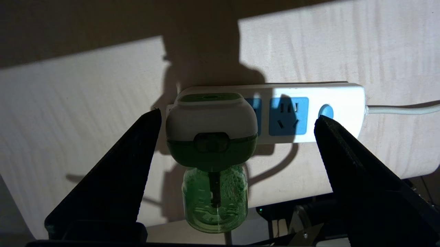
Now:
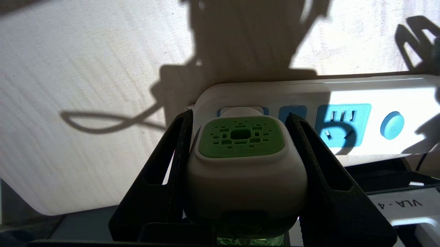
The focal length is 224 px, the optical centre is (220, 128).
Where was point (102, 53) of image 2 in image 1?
[147, 85]
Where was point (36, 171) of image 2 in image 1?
[52, 189]
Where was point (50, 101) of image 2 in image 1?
[90, 121]
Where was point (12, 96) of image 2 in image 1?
[58, 114]
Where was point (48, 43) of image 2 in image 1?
[106, 75]
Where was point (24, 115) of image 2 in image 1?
[62, 132]
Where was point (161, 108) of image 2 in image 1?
hidden
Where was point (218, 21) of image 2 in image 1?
[238, 70]
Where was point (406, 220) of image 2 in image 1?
out of view
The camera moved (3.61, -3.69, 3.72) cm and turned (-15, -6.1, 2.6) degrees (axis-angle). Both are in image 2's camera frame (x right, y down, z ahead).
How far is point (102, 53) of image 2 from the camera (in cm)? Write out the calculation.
In image 1: (147, 85)
Lens distortion: small
With the camera's turn undone = (147, 85) rotated by (15, 6.1, -2.6) degrees = (164, 25)
Parallax in x = 164 - 102 = 62 px
Pixels from centre = 164 - 220 = -56 px
Depth = (focal length · move right - pixels from centre · move ahead) / parallax = (224 · 3.61 - (-56) · 3.72) / 62 = (808.64 - (-208.32)) / 62 = 1016.96 / 62 = 16.4 cm
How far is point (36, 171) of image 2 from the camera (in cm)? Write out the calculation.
In image 1: (52, 189)
Lens distortion: small
With the camera's turn undone = (52, 189) rotated by (15, 6.1, -2.6) degrees = (93, 133)
Parallax in x = 93 - 36 = 57 px
Pixels from centre = 93 - 220 = -127 px
Depth = (focal length · move right - pixels from centre · move ahead) / parallax = (224 · 3.61 - (-127) · 3.72) / 57 = (808.64 - (-472.44)) / 57 = 1281.08 / 57 = 22.5 cm
